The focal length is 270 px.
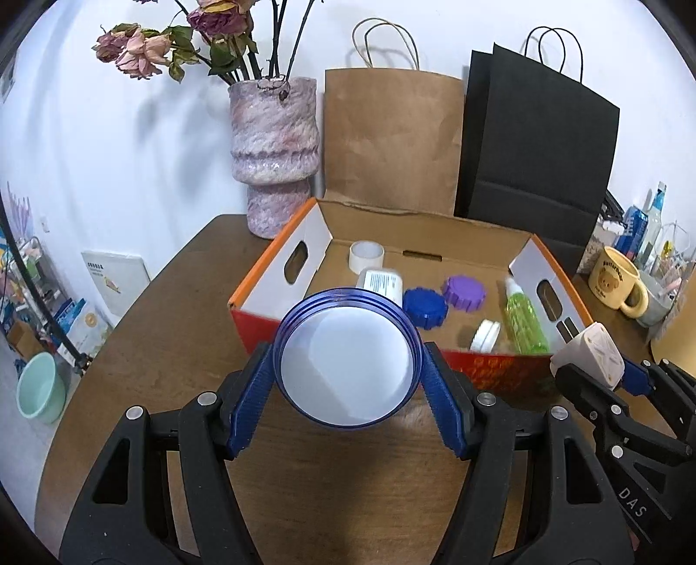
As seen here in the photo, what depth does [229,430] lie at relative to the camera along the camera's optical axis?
0.063 m

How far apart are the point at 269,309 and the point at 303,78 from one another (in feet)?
0.920

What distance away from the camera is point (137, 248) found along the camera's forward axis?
1.939 ft

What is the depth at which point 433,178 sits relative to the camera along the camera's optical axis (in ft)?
1.139

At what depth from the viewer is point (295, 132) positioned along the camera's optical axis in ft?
0.986

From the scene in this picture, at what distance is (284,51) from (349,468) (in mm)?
527

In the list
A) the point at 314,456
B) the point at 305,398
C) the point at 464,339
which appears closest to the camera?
the point at 305,398

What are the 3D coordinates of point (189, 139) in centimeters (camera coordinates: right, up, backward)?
(-30.6, 26.6, -40.9)

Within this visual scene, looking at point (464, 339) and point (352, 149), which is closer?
point (464, 339)

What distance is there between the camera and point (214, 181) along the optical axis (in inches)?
18.08

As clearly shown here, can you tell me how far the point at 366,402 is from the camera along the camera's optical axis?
0.358 ft

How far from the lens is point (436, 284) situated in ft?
1.062

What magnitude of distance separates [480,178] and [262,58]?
383 mm

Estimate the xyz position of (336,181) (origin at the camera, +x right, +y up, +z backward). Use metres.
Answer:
(-0.014, 0.143, -0.392)

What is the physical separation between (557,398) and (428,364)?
0.214m

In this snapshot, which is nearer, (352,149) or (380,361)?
(380,361)

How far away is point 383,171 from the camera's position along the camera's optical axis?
14.07 inches
